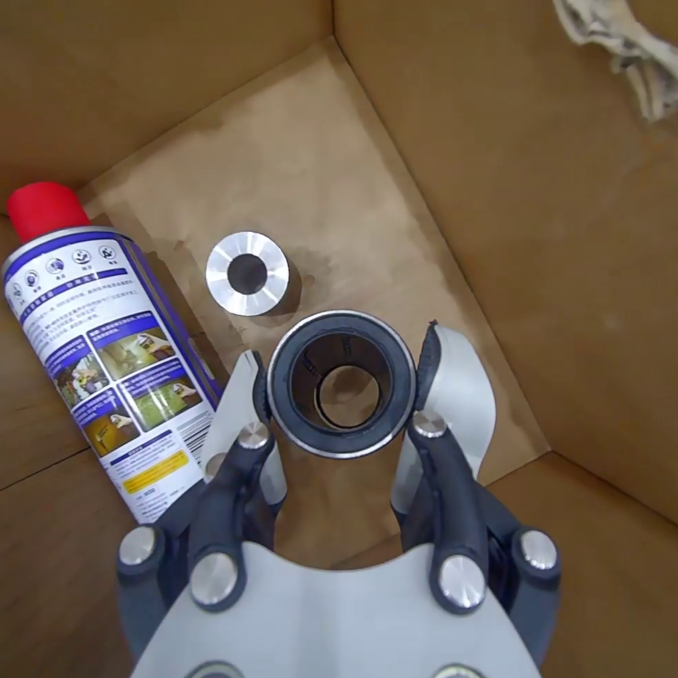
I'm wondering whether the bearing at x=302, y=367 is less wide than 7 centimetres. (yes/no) Yes
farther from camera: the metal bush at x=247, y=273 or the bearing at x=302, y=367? The metal bush
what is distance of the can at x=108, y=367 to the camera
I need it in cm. 13.9 centimetres
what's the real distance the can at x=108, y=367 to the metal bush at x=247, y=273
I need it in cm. 7.1 centimetres
